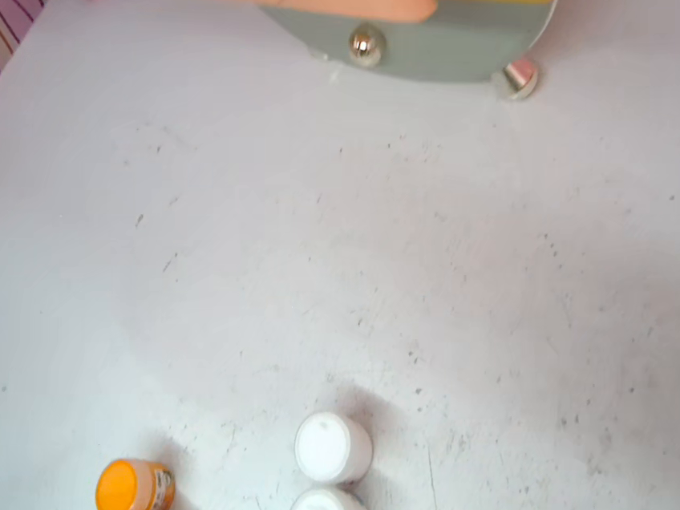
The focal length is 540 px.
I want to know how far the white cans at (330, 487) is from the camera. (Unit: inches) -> Its depth is about 11.1 inches.
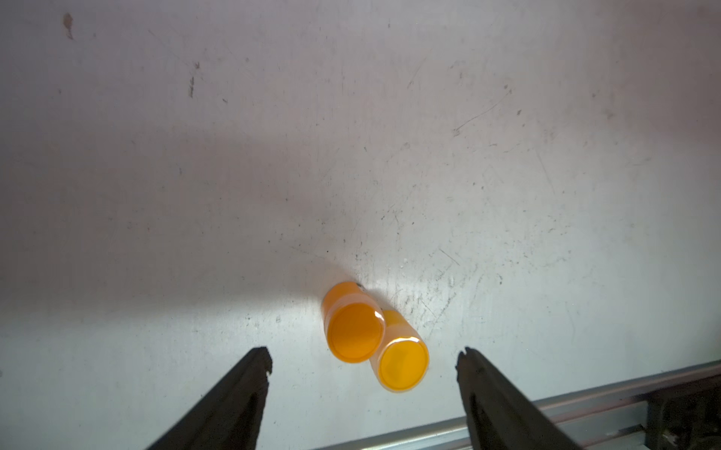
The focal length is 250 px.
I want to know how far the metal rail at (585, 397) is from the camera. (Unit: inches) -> Its depth is about 8.9 inches.
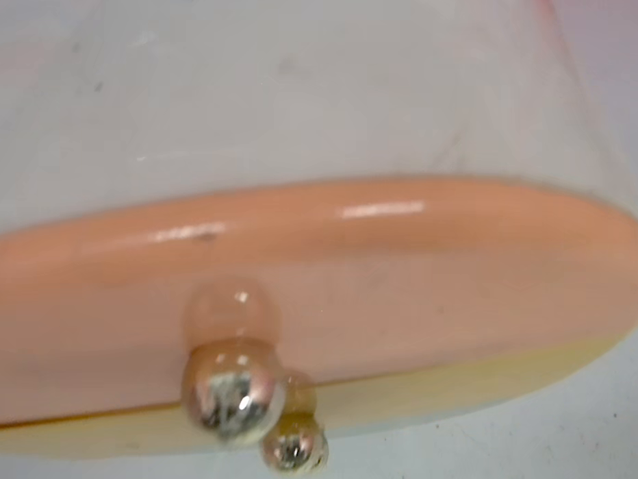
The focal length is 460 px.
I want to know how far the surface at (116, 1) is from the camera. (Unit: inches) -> Its depth is about 3.5 inches.
